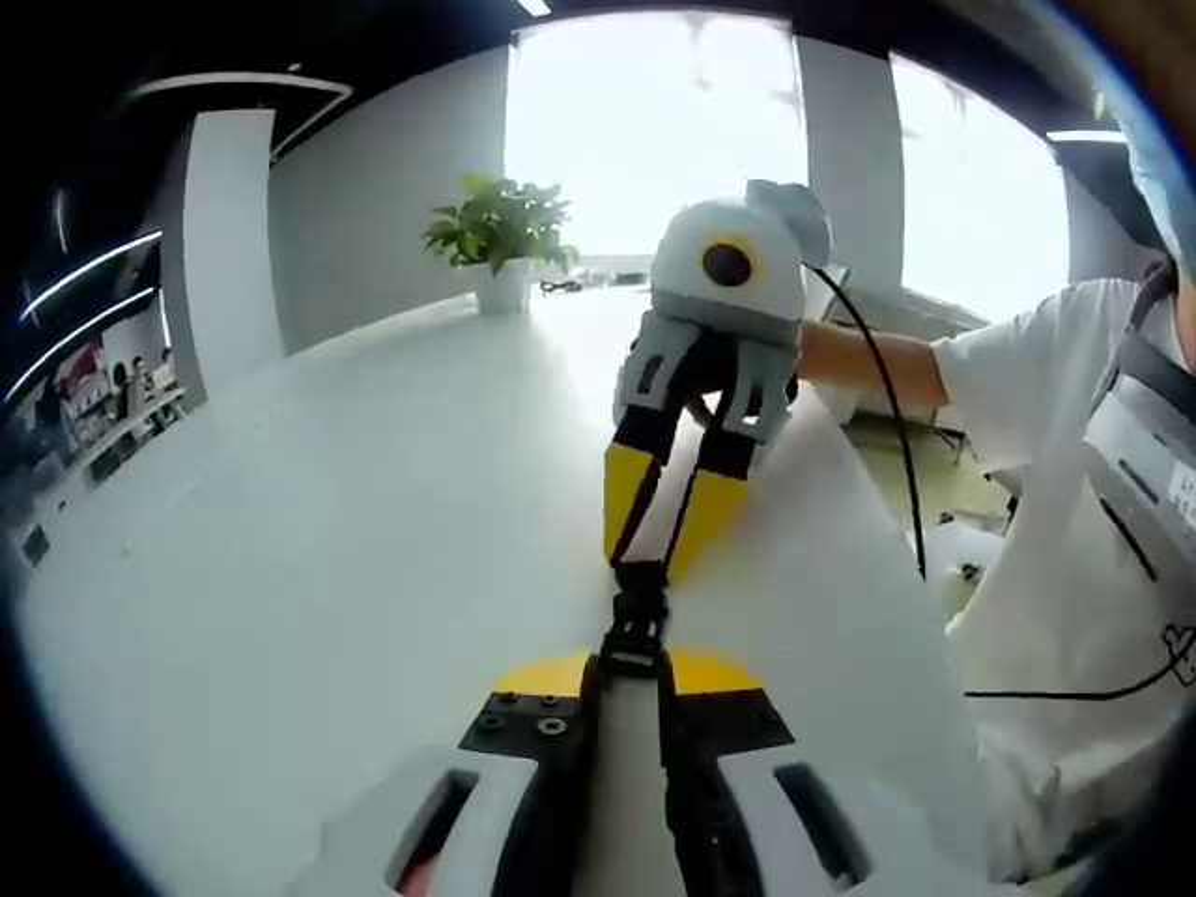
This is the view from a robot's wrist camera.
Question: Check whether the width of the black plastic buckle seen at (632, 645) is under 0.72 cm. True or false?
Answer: false

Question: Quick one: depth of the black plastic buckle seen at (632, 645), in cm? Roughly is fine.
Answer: Maybe 12 cm.

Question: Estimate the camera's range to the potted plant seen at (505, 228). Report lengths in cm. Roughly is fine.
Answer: It's 73 cm away.

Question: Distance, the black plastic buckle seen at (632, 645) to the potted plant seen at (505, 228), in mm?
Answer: It comes to 886 mm.

